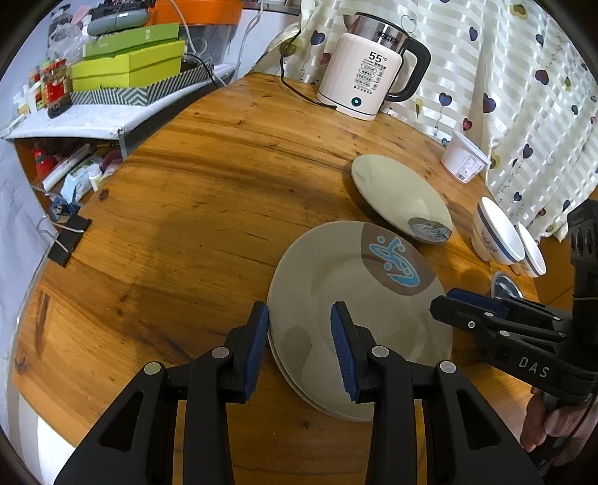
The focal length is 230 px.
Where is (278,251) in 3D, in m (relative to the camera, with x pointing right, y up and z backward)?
(-0.014, -0.001, -0.179)

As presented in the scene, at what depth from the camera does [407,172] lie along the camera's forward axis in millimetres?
288

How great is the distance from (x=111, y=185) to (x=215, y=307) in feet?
0.56

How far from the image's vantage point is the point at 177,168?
0.659 ft

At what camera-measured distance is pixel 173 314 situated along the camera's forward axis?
13.0cm

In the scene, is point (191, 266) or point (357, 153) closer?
point (191, 266)

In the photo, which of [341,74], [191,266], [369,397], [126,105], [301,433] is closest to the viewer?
[369,397]

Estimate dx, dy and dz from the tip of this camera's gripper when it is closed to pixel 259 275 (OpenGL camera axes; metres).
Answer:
(-0.027, 0.016, -0.033)

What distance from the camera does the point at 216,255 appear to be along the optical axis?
6.38 inches

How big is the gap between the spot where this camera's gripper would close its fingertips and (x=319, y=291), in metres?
0.03

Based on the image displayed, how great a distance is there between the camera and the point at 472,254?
26.3cm

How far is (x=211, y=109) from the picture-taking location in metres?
0.29

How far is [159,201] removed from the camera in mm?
173

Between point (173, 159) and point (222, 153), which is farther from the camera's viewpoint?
point (222, 153)

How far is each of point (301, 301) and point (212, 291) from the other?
0.200 feet

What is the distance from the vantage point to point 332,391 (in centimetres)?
10.6

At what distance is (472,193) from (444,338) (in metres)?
0.45

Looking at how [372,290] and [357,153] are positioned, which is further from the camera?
[357,153]

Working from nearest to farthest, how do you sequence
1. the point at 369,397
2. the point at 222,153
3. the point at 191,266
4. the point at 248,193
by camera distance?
the point at 369,397
the point at 191,266
the point at 248,193
the point at 222,153

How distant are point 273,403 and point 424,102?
779mm

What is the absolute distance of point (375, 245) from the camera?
18.1 centimetres

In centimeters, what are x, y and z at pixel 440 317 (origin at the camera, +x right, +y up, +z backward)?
(10.7, -5.1, -14.2)

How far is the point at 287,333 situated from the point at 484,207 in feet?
0.98

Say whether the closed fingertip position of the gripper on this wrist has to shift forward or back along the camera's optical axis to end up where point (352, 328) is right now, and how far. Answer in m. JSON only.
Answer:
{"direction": "back", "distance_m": 0.037}

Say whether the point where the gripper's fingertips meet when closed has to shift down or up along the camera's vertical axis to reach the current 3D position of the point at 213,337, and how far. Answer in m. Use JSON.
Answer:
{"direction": "down", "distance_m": 0.020}

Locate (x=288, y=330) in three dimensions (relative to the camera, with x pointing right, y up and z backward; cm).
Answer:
(-0.5, -4.5, -12.3)

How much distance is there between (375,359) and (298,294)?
7.4cm
